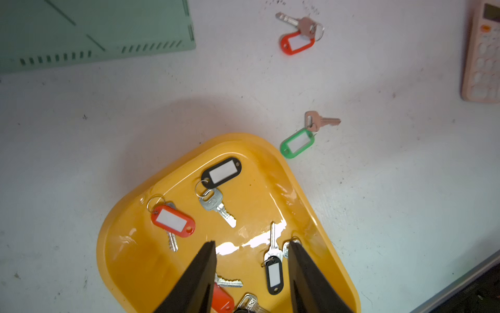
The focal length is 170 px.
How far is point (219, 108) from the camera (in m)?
0.202
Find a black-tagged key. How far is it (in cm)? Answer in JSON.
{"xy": [273, 263], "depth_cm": 21.8}
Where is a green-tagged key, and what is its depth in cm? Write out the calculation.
Position in the image: (299, 141)
Edge pixels: (291, 135), (302, 151)
Size in pixels = sqrt((302 - 291)**2 + (151 - 135)**2) = 19 px
Real size ~ 2.3 cm
Depth = focal length * real size / size in pixels = 170 * 2.3 / 19 = 20.6 cm
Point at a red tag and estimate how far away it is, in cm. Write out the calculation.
Position in the image: (169, 218)
Edge pixels: (152, 211), (194, 230)
Size in pixels = sqrt((194 - 152)**2 + (230 - 211)**2) = 46 px
Real size ~ 4.9 cm
Depth = focal length * real size / size in pixels = 170 * 4.9 / 46 = 18.1 cm
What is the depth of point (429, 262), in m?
0.286
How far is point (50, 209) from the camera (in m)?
0.172
